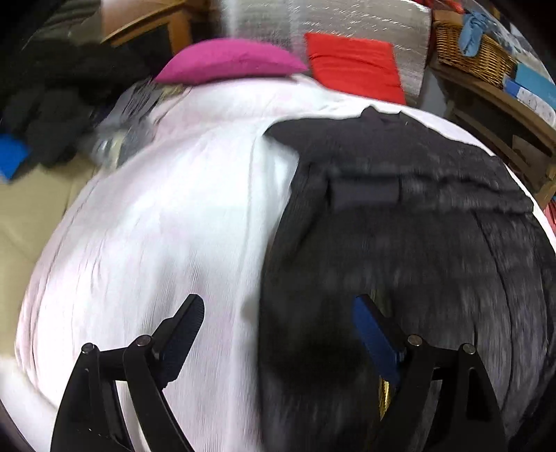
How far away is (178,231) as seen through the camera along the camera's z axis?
21.0 cm

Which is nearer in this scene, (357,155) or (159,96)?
(357,155)

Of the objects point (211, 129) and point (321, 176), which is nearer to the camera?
point (321, 176)

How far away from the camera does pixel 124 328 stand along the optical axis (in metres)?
0.14

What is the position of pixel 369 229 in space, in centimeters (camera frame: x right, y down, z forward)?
(8.2, -0.8, 17.7)

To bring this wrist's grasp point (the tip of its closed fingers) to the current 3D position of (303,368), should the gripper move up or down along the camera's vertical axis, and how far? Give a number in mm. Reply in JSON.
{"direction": "down", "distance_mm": 46}

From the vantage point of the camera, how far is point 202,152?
12.58 inches

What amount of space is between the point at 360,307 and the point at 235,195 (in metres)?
0.19

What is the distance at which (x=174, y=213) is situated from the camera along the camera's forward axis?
22.9cm

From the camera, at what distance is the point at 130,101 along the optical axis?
33.8 cm

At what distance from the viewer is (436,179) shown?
185 millimetres

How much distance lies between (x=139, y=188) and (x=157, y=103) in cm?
33.1

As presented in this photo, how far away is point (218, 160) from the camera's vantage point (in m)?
0.30

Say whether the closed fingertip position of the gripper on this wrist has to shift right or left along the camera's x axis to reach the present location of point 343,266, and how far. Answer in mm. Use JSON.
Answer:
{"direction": "right", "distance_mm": 51}

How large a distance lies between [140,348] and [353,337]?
0.397 ft

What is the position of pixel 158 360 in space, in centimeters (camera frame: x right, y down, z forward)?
(-4.3, 4.4, 5.9)

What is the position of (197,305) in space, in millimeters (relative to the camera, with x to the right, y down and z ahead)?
(-41, 34, 100)

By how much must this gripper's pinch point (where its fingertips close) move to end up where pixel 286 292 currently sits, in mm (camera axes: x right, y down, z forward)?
(7, 2, 11)

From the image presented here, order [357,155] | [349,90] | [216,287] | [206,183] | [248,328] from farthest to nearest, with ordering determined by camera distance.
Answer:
[349,90] > [206,183] > [357,155] > [216,287] > [248,328]

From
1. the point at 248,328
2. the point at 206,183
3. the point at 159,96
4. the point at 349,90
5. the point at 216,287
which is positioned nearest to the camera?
the point at 248,328

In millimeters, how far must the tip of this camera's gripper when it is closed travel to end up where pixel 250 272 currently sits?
47

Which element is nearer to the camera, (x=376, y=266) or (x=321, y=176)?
(x=376, y=266)

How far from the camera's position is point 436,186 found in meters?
0.19

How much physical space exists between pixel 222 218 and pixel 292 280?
0.354ft

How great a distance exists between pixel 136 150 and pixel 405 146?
525 mm

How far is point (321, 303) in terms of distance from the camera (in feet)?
0.45

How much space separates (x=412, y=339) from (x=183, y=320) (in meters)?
0.10
